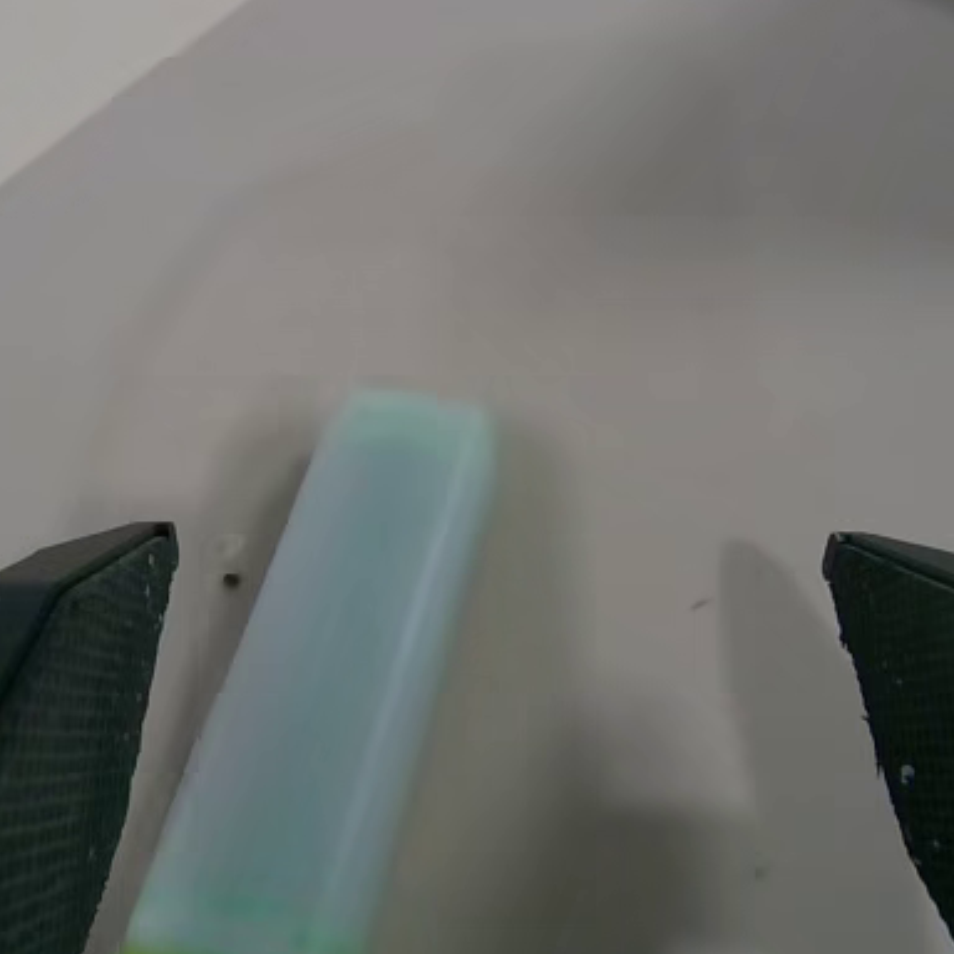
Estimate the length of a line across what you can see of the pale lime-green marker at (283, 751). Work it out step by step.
Actual size ≈ 2.7 cm
Endpoints: (207, 725), (407, 795)
Apparent size = √((407 − 207)² + (795 − 725)²) = 212 px
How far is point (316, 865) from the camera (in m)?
0.112
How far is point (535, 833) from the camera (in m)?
0.127
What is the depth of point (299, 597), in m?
0.131
